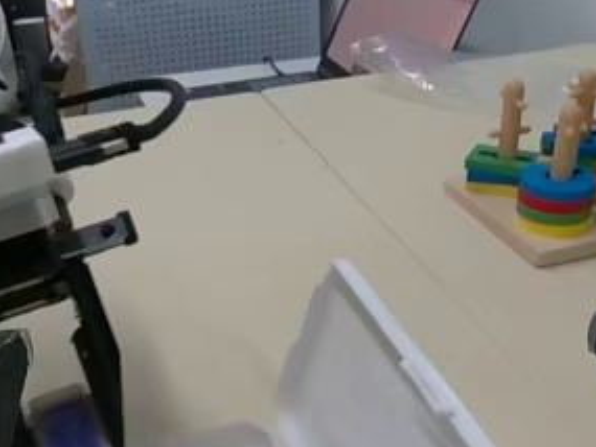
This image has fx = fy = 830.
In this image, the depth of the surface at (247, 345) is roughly 0.453 m.
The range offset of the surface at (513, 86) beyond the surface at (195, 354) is 0.148 m.
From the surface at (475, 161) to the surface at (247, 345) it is 0.249 m.
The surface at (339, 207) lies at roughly 0.621 m from the camera.
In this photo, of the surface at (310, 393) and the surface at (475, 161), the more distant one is the surface at (475, 161).
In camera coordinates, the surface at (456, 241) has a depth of 0.571 m.
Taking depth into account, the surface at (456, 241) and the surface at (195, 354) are 0.215 m apart.
